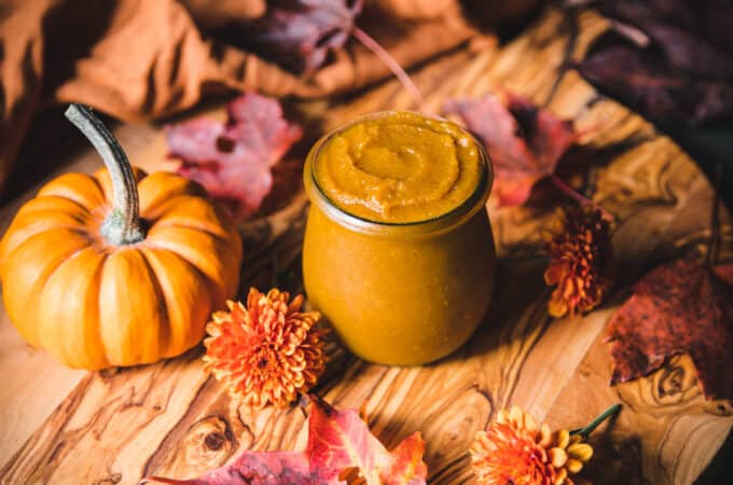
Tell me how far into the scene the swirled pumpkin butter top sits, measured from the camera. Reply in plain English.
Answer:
I'd say 0.426 m.
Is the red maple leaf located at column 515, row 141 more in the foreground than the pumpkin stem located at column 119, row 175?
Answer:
no
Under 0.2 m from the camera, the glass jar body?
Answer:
no
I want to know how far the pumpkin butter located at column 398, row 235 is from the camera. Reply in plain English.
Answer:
Close to 0.412 m.
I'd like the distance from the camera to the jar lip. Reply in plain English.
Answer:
0.410 m, roughly.
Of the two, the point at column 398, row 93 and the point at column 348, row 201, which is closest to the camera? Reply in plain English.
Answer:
It looks like the point at column 348, row 201 is nearer.
